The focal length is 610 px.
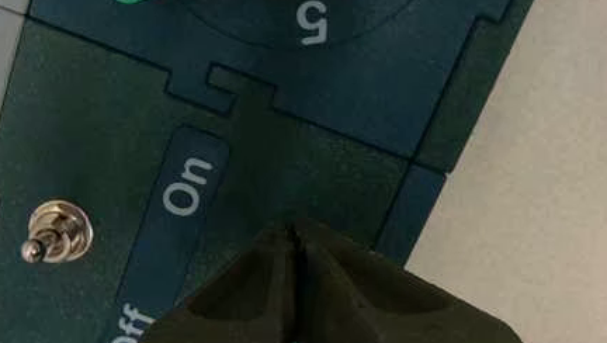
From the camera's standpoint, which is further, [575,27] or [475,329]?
[575,27]

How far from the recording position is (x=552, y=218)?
10.14 inches

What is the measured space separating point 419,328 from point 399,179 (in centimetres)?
7.2

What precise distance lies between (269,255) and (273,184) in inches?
1.60

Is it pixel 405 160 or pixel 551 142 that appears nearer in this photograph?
pixel 405 160

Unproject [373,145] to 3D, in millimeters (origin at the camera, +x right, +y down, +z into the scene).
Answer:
(17, -7, 153)

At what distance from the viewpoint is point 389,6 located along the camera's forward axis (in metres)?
0.142

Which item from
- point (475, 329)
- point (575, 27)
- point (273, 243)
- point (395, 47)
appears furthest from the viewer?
point (575, 27)

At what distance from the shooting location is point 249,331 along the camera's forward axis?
0.086 metres

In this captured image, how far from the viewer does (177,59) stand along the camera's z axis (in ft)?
0.473

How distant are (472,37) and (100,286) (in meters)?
0.114

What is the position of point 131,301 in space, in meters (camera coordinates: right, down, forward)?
(-0.047, 0.035, 0.163)

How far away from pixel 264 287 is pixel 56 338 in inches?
3.66

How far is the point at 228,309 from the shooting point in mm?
92

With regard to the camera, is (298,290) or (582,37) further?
(582,37)

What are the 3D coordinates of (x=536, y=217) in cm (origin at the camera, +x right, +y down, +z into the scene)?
(9.4, 1.8, 25.7)

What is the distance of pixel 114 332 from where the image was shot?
166 millimetres

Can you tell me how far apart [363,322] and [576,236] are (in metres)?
0.200

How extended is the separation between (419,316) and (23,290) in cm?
11.7

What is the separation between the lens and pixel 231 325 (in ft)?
0.285

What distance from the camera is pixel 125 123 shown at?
14.8cm

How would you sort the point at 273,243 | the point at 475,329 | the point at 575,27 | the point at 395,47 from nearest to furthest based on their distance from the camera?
the point at 475,329, the point at 273,243, the point at 395,47, the point at 575,27

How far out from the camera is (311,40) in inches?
5.68
